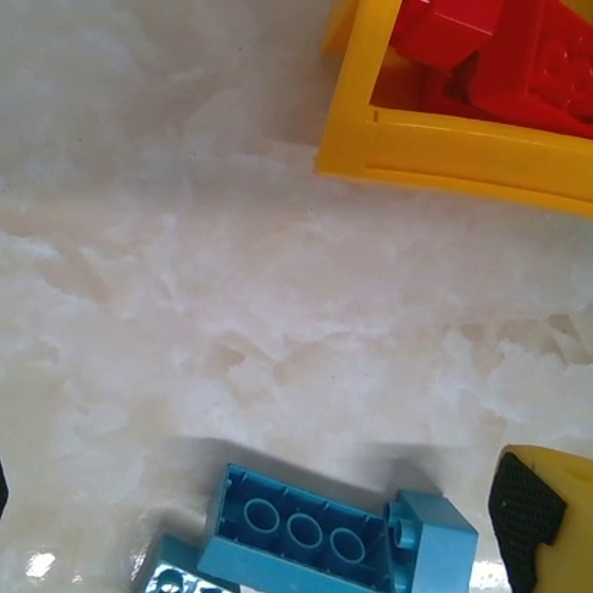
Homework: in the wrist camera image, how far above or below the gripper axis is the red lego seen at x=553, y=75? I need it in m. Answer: Looks like 0.048 meters up.
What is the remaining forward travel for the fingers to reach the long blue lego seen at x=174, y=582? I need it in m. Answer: Approx. 0.056 meters.
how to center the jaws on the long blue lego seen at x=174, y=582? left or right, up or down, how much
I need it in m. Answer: About 0.024 meters left and 0.111 meters down.
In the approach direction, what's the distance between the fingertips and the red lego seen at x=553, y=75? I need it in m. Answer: About 0.115 meters, forward only.
